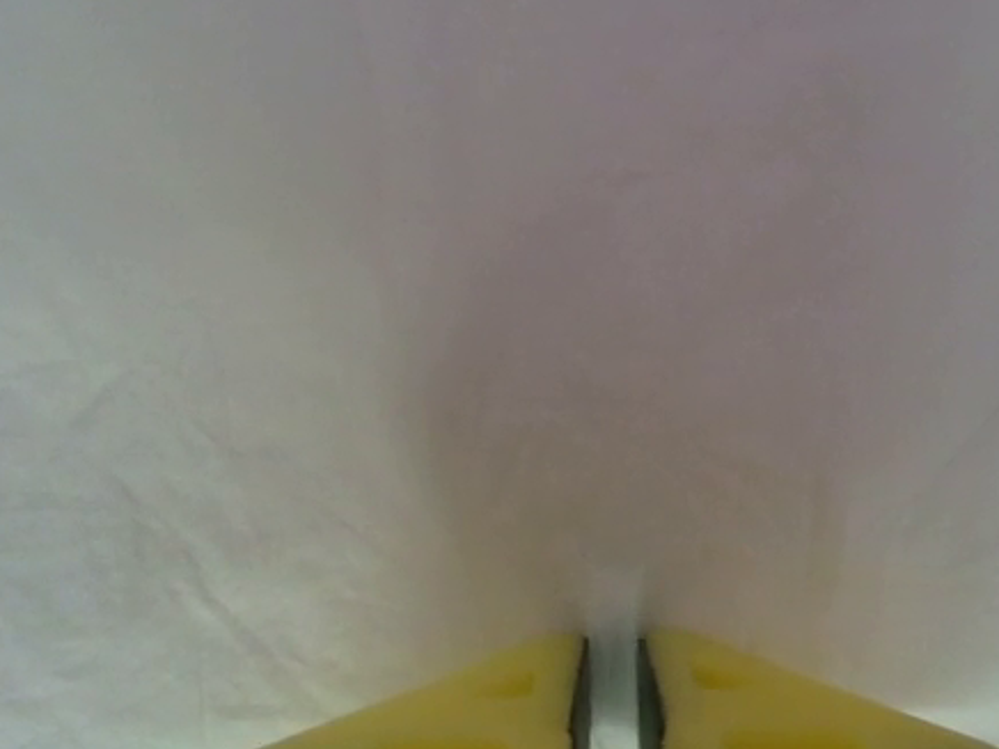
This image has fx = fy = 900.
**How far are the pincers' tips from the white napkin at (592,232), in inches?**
1.9 inches in a straight line.

